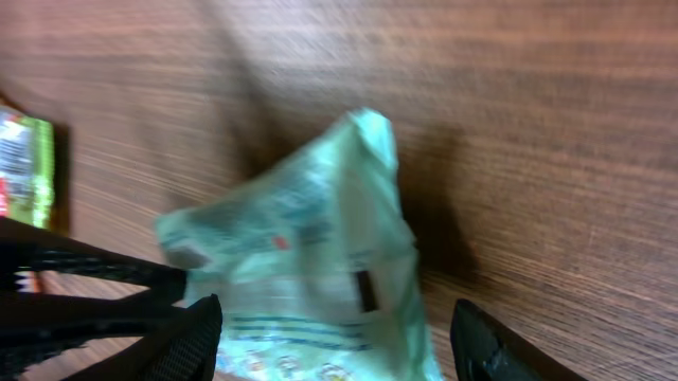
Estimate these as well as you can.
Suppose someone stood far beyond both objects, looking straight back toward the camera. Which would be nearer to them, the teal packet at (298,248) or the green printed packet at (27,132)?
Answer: the green printed packet
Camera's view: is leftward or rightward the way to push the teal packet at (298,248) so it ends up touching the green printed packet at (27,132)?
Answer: leftward
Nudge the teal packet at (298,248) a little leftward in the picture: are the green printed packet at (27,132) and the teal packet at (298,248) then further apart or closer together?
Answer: closer together
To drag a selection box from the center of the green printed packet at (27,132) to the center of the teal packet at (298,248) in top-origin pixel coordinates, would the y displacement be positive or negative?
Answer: positive
